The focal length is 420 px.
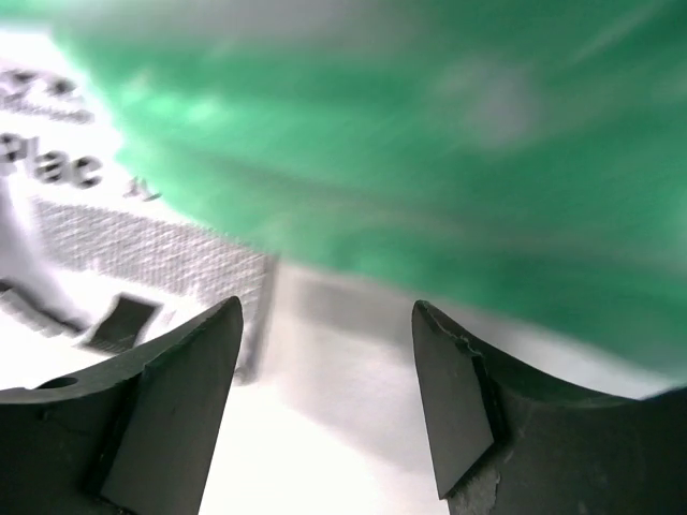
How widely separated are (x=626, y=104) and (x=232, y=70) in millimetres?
159

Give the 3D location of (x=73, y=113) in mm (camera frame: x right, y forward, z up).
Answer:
(-145, 223, 81)

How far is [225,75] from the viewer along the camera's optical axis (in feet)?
0.627

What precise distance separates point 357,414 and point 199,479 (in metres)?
0.094

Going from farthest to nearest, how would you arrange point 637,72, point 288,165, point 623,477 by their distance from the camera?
point 288,165 > point 637,72 > point 623,477

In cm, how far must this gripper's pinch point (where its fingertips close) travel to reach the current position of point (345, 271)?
3.8

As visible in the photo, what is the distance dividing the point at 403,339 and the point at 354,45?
0.404 feet

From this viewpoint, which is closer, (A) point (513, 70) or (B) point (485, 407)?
(B) point (485, 407)

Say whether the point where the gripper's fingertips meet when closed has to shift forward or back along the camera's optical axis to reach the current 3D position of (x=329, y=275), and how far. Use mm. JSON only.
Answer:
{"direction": "forward", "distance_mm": 37}

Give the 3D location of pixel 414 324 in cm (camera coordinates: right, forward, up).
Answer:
(2.5, 15.0, -2.2)

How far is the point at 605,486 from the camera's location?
0.050 meters

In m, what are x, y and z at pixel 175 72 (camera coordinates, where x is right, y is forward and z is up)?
(-0.081, 0.200, 0.092)

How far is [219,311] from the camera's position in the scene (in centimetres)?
12.8

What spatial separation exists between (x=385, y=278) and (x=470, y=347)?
0.079 meters

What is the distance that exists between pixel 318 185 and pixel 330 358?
7.8cm

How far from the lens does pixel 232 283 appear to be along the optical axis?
0.666 ft

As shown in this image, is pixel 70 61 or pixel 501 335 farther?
pixel 70 61

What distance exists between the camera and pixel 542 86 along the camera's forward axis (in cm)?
15.2

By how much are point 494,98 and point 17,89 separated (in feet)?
0.837

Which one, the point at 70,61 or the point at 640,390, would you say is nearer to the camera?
the point at 640,390

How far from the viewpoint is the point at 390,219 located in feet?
0.573

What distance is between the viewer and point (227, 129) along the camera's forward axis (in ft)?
0.638

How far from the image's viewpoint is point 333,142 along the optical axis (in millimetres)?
179

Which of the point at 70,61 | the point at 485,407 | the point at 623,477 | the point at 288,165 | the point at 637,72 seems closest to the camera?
the point at 623,477

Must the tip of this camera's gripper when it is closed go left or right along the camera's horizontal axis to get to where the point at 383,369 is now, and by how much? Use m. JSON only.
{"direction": "right", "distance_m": 0.024}

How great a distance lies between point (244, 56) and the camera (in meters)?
0.187

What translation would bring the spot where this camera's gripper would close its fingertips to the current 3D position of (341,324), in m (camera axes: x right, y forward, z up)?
(0.005, 0.038, -0.010)
